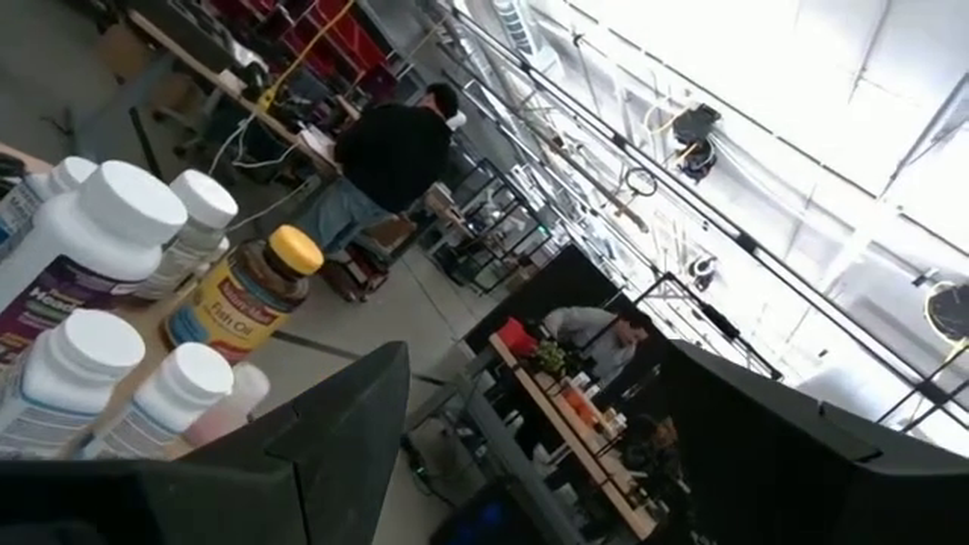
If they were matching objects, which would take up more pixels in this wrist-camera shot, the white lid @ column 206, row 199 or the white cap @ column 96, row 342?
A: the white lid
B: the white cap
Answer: B
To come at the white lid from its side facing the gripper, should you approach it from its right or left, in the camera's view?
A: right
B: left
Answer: A
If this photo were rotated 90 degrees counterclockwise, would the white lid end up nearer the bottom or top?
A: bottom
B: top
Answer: A
